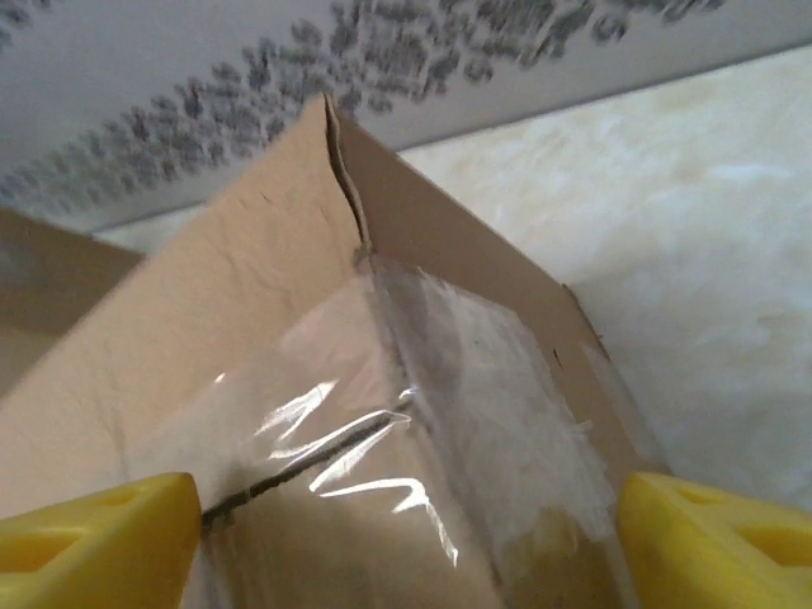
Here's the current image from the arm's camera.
In the eye-in-hand camera, the up/down gap between the gripper's aim and the box at <277, 241> is 4 cm up.
The along-axis distance from the fingertips to the box at <277, 241> works out to 2 cm.
Relative to my fingers, the box at <277, 241> is on my left.
